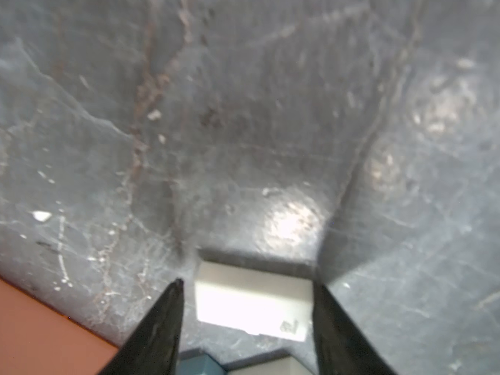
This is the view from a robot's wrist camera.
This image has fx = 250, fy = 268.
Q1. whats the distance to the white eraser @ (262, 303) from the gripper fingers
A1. 0.2 inches

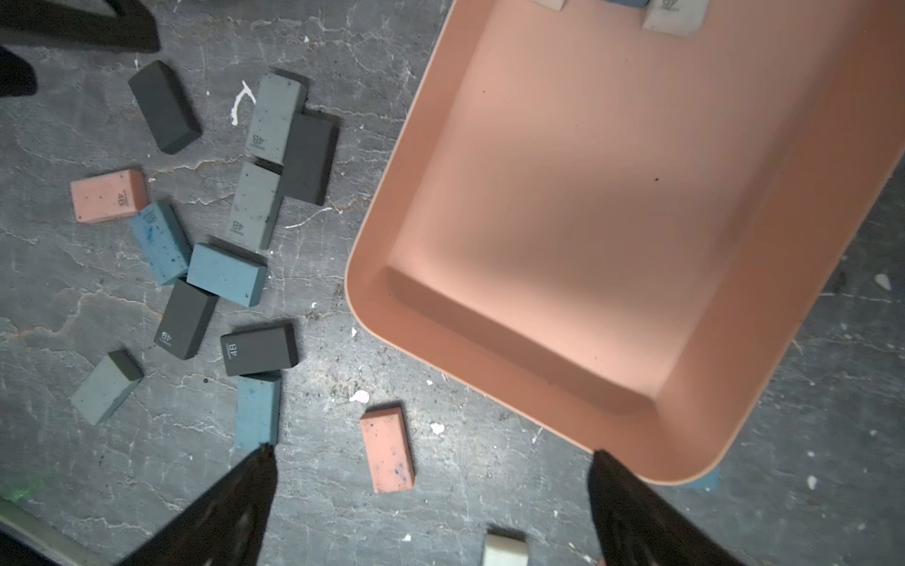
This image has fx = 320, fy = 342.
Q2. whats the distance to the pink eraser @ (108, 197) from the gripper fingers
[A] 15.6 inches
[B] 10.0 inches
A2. [B]

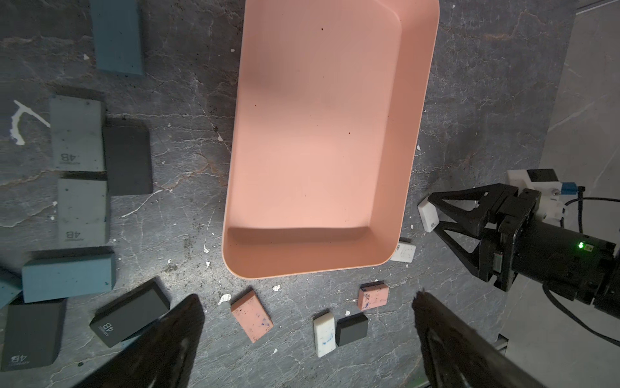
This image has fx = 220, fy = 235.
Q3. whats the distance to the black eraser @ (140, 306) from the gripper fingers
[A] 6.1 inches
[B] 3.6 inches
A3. [A]

